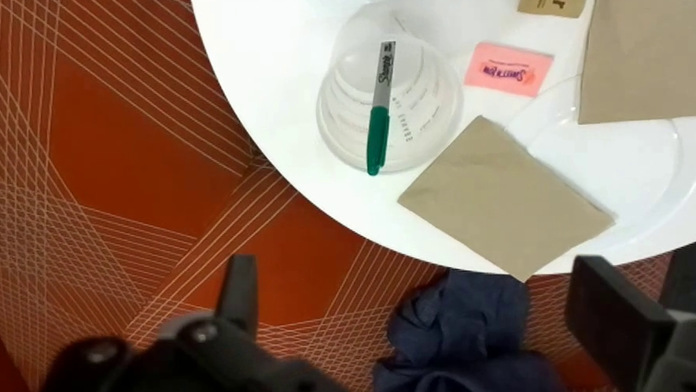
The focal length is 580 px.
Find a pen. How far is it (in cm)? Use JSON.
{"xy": [380, 112], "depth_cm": 39.2}
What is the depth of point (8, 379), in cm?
101.9
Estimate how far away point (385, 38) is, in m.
0.435
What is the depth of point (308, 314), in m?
0.957
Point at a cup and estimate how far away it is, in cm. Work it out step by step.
Position in the image: (336, 127)
Endpoints: (326, 74), (455, 119)
Apparent size = sqrt((455 - 326)^2 + (119 - 74)^2) = 137 px
Physical size ≈ 9.8 cm
Distance = focal length * physical size / apparent size = 580 * 9.8 / 137 = 41.5 cm
